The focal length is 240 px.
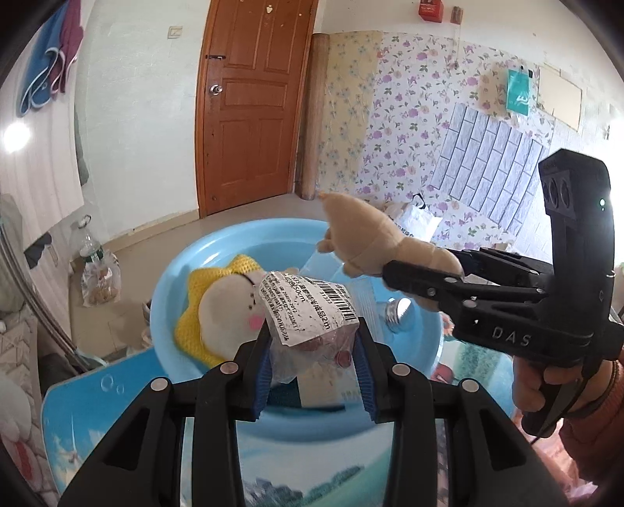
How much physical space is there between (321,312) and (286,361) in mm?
29

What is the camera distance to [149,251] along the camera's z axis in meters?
1.18

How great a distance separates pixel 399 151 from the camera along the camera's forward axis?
1.39 m

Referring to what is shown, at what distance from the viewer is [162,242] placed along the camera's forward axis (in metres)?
1.26

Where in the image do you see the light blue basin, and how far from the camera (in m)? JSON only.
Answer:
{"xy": [168, 281], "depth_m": 0.183}

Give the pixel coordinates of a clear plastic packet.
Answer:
[308, 312]

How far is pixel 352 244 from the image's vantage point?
15.6 cm

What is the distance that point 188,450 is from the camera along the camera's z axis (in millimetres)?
138

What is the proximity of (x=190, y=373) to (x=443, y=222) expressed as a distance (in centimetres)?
158.6

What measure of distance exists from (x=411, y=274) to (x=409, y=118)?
153.8cm

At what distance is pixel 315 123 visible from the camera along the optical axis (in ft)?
5.48

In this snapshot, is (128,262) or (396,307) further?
(128,262)

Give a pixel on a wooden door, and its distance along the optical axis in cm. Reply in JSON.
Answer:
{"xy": [254, 101], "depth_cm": 134.6}

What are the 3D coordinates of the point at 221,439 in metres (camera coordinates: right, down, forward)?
(-0.024, 0.047, 0.047)

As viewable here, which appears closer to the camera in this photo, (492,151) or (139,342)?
(139,342)

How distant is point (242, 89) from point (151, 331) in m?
1.64

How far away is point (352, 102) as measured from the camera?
145.0 centimetres

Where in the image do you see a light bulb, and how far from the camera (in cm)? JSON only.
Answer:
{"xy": [398, 312], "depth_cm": 19.6}

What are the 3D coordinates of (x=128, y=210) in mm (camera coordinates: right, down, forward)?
(-1102, -304, 1096)

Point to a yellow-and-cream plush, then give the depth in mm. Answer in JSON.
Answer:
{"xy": [218, 308], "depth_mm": 156}

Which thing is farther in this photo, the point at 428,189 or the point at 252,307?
the point at 428,189

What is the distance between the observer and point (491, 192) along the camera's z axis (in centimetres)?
108.3
